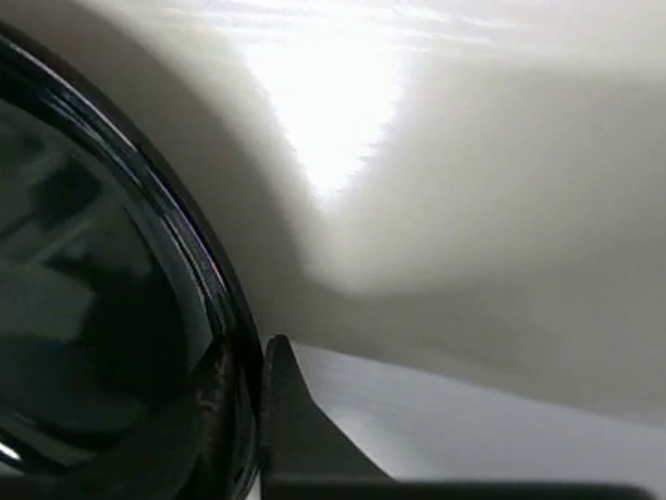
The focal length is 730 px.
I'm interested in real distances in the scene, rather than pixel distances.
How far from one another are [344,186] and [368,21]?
30 mm

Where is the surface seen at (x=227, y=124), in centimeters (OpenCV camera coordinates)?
(-2.0, -2.3, 13.3)

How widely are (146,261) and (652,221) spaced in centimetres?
9.5

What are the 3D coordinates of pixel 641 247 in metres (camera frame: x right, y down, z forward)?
(0.049, 0.000, 0.118)

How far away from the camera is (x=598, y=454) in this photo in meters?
0.141

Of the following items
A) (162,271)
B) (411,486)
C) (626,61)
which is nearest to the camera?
(411,486)

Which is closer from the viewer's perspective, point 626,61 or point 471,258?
point 626,61

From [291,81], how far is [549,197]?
0.047 meters

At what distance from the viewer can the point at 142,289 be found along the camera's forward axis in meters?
0.154

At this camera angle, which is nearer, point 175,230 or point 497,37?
point 497,37

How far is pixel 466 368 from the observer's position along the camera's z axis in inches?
5.60

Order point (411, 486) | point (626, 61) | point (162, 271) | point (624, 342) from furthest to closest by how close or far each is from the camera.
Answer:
point (162, 271) > point (624, 342) > point (626, 61) > point (411, 486)

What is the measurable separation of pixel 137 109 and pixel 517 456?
103mm

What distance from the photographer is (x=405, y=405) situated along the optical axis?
0.152 metres

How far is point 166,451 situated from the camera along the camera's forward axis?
0.086 metres

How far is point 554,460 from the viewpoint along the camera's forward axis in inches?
5.74

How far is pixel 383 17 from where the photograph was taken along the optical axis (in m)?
0.114

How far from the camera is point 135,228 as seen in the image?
0.145 metres

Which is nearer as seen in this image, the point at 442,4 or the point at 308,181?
the point at 442,4

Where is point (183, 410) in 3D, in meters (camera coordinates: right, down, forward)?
(-0.021, 0.023, 0.100)

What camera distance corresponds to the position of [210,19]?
0.124 m

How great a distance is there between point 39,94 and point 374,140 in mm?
63

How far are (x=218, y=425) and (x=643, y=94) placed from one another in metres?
0.077
